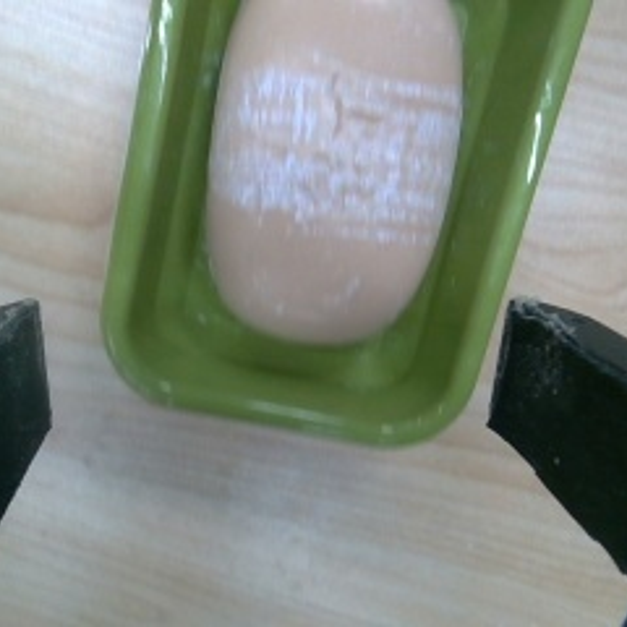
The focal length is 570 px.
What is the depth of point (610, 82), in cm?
15.8
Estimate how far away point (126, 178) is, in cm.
12.3
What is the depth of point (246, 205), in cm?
12.1
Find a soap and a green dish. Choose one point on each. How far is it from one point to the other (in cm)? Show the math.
Soap: pixel (335, 142), depth: about 11.8 cm
Green dish: pixel (377, 390), depth: about 14.5 cm
Offset across the image: about 5.7 cm
Depth offset = 14.5 - 11.8 = 2.7 cm
Distance = sqrt(offset across the image^2 + depth offset^2) = sqrt(5.7^2 + 2.7^2) = 6.3 cm
